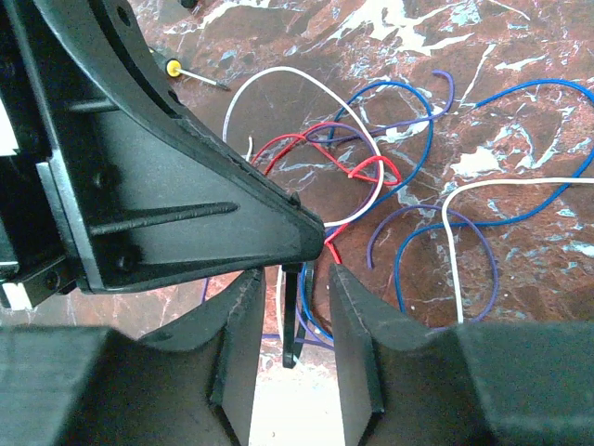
- Can you tell if the spot at 493,219 is more than 0.2 m away from the camera?
a) No b) Yes
- a
- How far from the spot at 70,30 is the spot at 175,237?
a) 0.069 m b) 0.101 m
- a
- What's the camera depth reading for the spot at 438,320?
a) 0.603 m b) 0.174 m c) 1.124 m d) 0.324 m
- b
- Which is closer to where the photo was taken from, the spot at 427,219 or the spot at 522,317?
a) the spot at 427,219 b) the spot at 522,317
- b
- Compute the depth of the spot at 175,237 in camera coordinates.
a) 0.259 m b) 0.130 m
- b
- checking depth order, the spot at 210,48 or the spot at 70,30 nearer the camera?
a) the spot at 70,30 b) the spot at 210,48
- a
- what's the real distance the spot at 427,219 to the spot at 522,317
a) 0.062 m b) 0.037 m c) 0.013 m d) 0.022 m
- a
